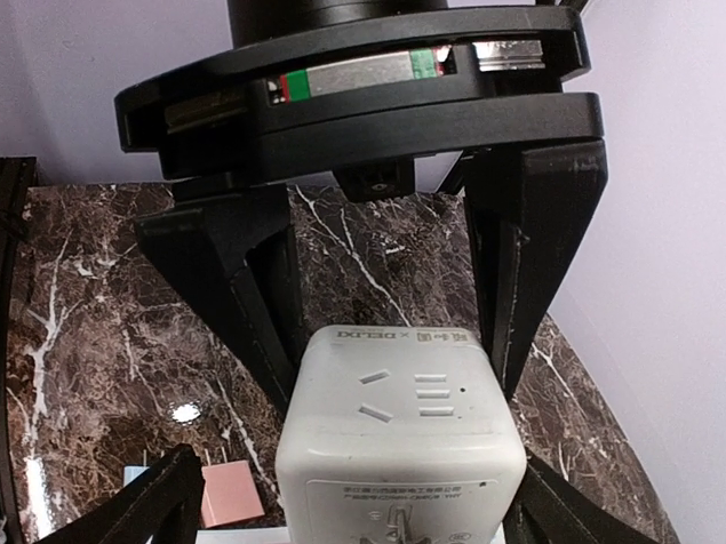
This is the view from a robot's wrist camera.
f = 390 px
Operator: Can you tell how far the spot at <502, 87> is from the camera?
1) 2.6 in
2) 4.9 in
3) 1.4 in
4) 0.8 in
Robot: 1
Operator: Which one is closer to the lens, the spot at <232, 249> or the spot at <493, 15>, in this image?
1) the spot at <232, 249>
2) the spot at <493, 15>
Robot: 2
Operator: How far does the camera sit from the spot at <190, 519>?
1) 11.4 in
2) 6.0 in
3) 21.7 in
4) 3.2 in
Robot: 4
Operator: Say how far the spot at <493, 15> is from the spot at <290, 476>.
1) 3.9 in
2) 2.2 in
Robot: 1
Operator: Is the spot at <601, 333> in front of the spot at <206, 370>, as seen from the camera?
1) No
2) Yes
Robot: 1
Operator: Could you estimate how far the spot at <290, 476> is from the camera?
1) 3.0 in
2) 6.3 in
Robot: 1
